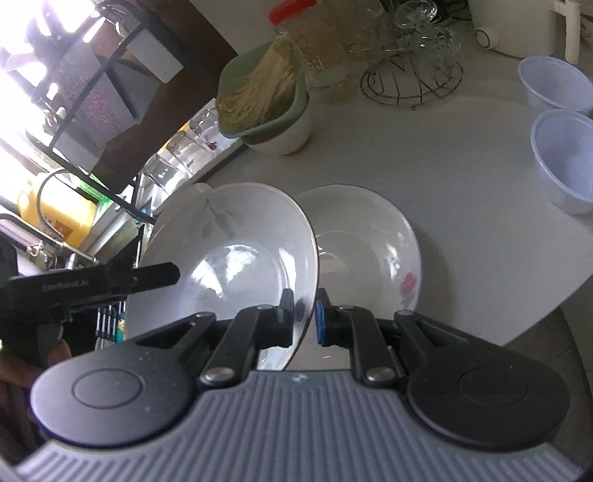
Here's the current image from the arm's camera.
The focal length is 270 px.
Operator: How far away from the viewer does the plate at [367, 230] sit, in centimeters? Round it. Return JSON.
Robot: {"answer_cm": 27}
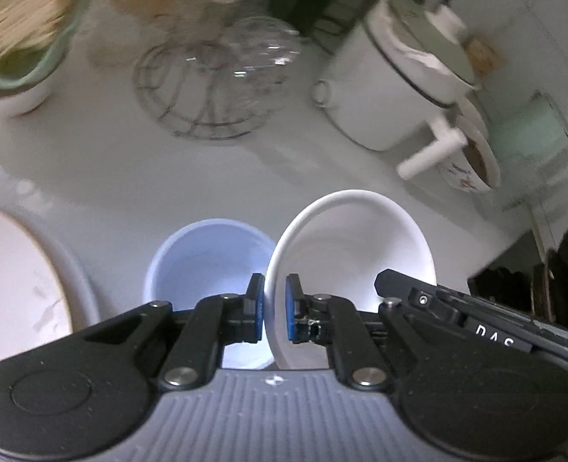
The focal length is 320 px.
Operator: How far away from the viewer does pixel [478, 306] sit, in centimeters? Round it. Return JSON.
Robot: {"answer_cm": 13}
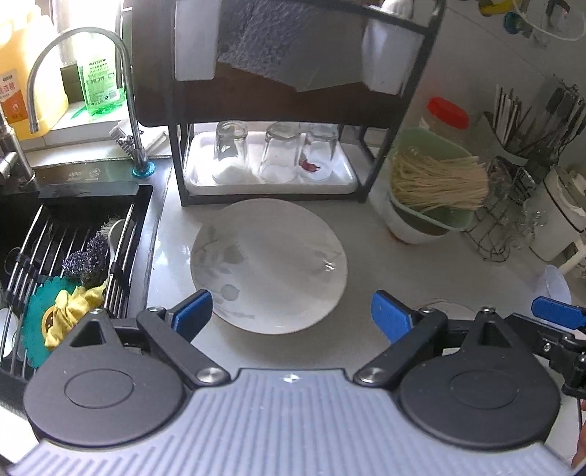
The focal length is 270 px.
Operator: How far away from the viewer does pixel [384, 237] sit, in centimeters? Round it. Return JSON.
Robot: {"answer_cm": 41}
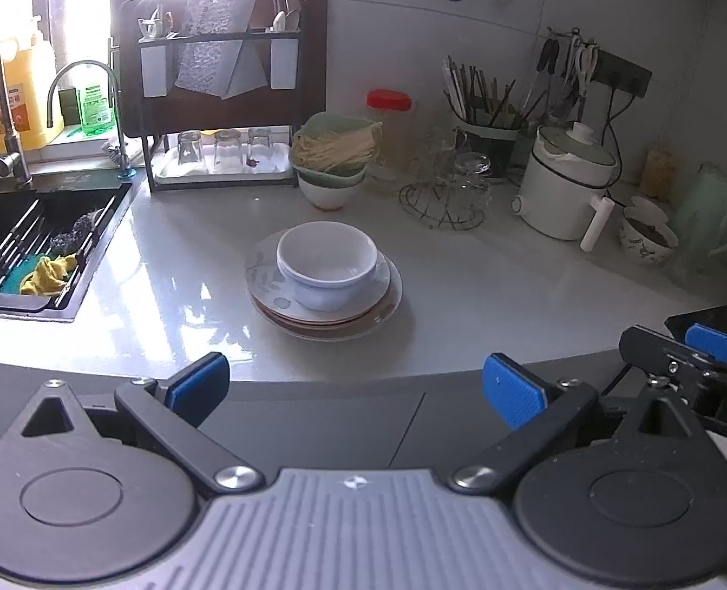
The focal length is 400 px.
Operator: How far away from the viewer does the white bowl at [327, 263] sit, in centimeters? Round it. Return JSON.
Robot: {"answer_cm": 53}
